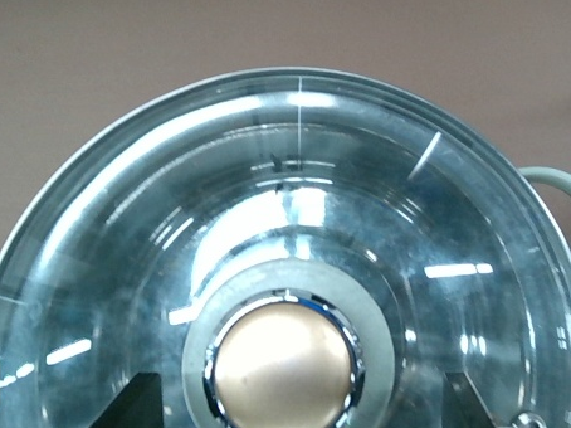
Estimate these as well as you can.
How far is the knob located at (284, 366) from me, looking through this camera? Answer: 15.2 cm, roughly.
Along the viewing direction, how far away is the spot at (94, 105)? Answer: It's about 37.0 cm away.
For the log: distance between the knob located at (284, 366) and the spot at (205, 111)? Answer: My estimate is 9.8 cm.
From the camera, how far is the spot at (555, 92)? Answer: That's 34.4 cm.
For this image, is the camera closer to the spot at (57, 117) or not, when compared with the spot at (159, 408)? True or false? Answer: false
